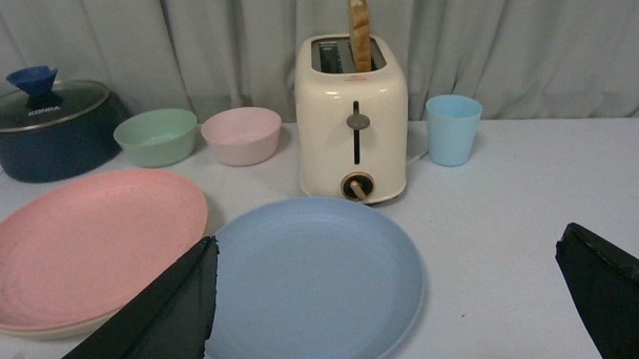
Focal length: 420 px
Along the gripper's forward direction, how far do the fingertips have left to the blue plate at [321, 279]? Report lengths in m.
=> 0.222m
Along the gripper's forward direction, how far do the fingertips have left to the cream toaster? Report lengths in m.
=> 0.330m
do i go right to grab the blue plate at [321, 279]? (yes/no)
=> no
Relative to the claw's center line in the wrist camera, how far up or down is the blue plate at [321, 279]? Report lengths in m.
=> down 0.259m
